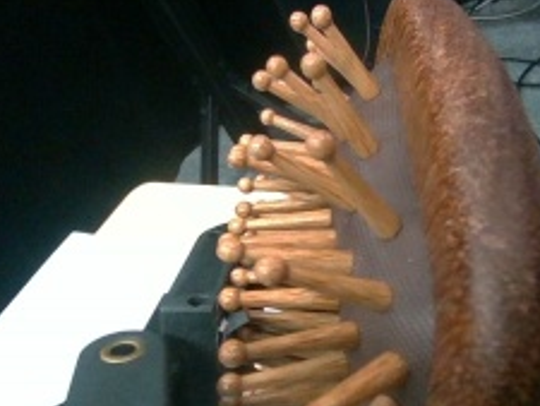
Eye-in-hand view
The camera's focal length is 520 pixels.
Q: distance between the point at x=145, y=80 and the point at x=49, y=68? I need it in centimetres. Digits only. 26
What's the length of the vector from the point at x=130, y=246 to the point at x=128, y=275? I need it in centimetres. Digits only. 4
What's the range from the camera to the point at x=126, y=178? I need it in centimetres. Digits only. 141
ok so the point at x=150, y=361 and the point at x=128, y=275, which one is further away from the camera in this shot point at x=128, y=275
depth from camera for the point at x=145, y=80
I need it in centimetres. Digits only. 143
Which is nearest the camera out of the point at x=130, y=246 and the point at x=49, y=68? point at x=130, y=246
